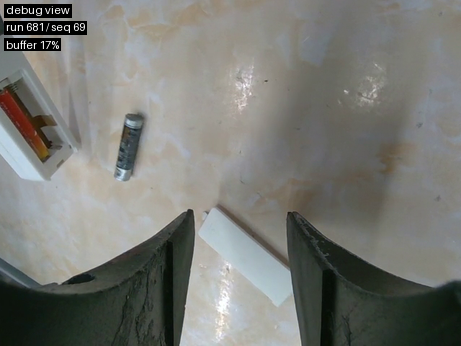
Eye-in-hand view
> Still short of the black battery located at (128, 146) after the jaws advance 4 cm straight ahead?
yes
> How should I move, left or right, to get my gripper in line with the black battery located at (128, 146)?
left
